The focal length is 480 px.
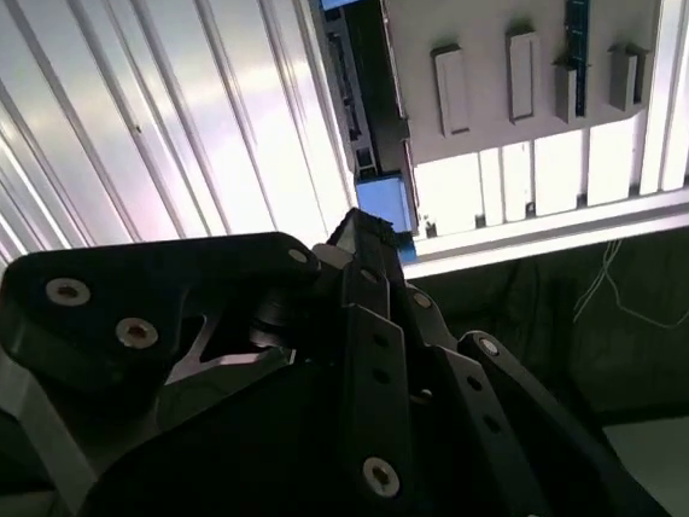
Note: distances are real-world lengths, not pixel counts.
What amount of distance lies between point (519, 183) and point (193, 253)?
326 mm

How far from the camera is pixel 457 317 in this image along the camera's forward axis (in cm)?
149.0

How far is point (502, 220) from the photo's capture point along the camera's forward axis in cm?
39.0

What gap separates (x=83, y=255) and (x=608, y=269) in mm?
1569

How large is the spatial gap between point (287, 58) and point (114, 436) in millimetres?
301

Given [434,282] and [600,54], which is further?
[434,282]

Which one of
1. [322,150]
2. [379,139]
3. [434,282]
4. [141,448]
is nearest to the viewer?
[141,448]

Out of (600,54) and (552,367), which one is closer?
(600,54)

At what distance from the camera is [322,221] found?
39.0 cm

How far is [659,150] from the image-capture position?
1.172ft

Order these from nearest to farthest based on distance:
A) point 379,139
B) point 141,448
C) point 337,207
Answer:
1. point 141,448
2. point 379,139
3. point 337,207

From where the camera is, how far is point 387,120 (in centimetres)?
18.9

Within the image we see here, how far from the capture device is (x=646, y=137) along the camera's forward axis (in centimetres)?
35.3

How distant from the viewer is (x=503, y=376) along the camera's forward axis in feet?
0.371

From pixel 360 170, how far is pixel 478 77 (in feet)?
0.546

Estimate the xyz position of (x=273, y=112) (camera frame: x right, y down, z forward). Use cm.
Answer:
(-5.1, -10.4, 34.2)

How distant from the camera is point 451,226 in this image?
1.288ft

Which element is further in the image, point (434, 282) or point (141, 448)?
point (434, 282)

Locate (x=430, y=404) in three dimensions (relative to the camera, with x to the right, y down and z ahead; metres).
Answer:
(0.017, 0.029, 0.095)

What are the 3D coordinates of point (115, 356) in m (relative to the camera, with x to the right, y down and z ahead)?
(-0.033, 0.014, 0.067)

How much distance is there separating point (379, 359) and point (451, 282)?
4.500ft

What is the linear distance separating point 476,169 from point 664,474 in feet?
5.773

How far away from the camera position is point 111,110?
0.339 metres
